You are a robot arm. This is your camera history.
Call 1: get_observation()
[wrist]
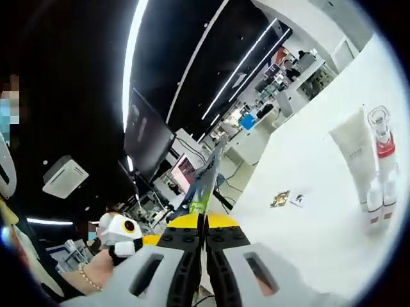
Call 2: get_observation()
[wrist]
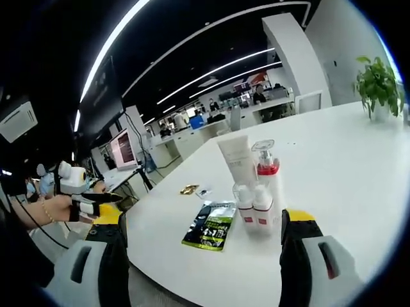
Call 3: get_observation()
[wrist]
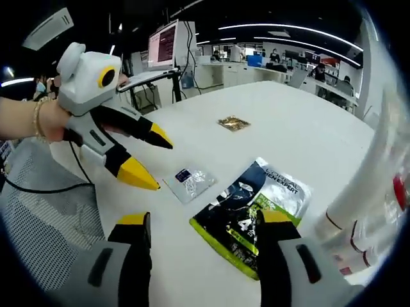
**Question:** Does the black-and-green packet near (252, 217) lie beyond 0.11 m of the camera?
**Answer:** Yes

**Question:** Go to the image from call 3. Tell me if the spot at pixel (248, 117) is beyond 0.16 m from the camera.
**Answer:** Yes

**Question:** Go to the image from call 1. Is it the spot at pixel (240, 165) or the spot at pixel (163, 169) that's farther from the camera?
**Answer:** The spot at pixel (163, 169)

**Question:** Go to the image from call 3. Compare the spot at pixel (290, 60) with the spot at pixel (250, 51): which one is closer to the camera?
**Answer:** The spot at pixel (290, 60)

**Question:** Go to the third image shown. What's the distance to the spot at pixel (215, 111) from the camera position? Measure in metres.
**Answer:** 0.42 m

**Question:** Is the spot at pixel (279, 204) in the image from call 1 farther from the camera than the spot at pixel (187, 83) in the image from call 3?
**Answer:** No

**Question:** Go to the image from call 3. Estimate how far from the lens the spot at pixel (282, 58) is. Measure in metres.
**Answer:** 3.76 m

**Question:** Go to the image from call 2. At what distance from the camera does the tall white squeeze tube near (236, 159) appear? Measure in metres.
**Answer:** 0.24 m

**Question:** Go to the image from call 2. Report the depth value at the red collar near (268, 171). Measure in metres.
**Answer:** 0.20 m

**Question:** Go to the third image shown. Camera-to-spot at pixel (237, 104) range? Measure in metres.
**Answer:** 0.46 m

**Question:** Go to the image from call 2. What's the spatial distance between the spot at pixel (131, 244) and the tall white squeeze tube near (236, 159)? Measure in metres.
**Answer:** 0.41 m

